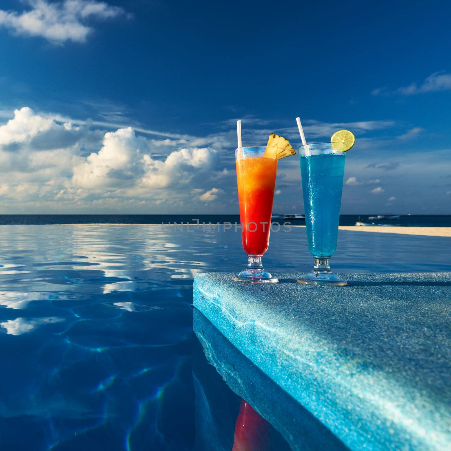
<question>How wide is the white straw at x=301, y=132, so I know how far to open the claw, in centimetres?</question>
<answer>~0.7 cm</answer>
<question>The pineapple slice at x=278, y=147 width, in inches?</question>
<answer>~1.7 in</answer>
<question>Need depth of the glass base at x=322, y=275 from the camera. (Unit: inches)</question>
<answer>~28.5 in</answer>
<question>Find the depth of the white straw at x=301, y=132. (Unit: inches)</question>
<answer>~29.3 in</answer>
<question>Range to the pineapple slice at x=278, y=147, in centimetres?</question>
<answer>~74.1 cm</answer>
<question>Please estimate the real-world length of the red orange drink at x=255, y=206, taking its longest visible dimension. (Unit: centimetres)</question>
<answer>~20.2 cm</answer>
